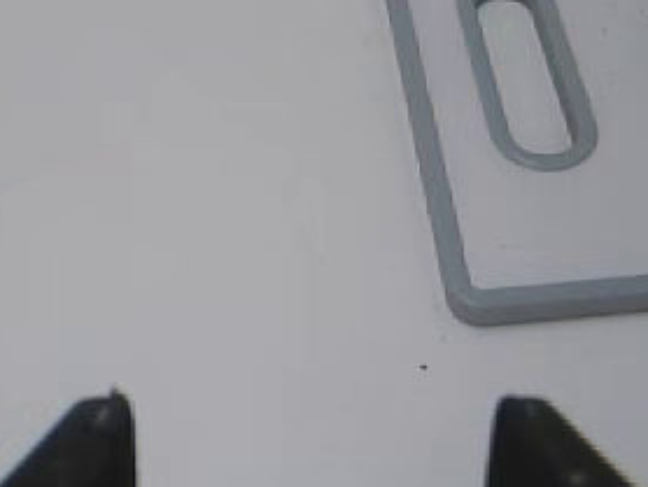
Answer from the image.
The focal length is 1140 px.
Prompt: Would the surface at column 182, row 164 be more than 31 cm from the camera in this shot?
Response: yes

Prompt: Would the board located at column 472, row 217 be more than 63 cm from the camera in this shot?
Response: no

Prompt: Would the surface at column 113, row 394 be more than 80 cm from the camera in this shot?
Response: no

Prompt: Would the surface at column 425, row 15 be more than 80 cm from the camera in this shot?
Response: no

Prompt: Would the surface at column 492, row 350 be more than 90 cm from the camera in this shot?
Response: no

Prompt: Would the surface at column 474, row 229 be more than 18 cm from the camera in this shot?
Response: yes

